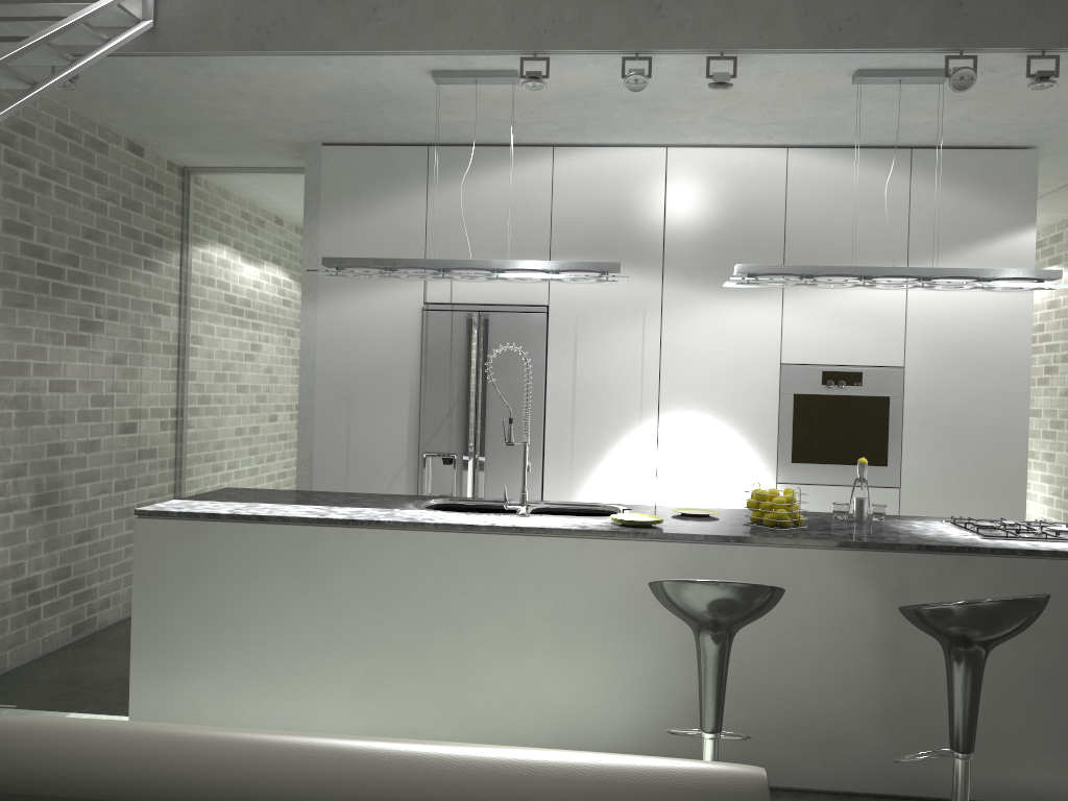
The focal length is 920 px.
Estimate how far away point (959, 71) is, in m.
3.826
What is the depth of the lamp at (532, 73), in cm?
405.9
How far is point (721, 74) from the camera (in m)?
3.938
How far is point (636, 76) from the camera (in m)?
3.952
